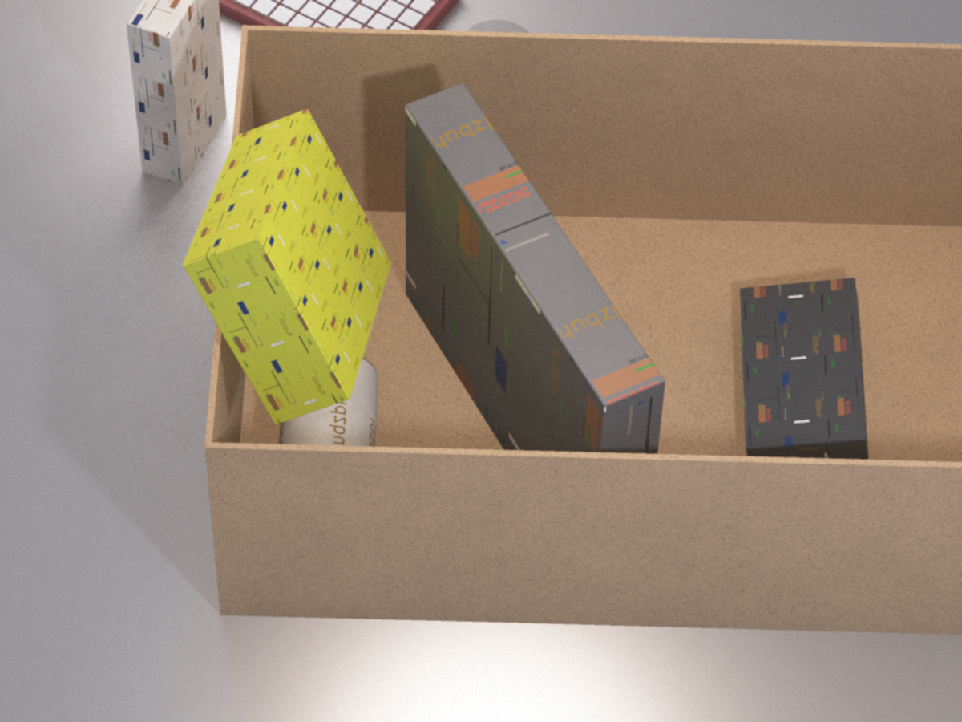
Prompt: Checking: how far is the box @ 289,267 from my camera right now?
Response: 2.24 metres

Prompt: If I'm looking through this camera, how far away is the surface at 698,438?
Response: 2.49 metres

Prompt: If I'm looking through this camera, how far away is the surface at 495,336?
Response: 2.39 metres

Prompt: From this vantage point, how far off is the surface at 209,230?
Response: 2.25 metres

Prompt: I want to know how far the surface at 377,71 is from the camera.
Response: 2.49 metres

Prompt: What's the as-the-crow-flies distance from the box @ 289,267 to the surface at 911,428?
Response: 0.56 metres

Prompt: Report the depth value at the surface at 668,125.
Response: 2.53 metres

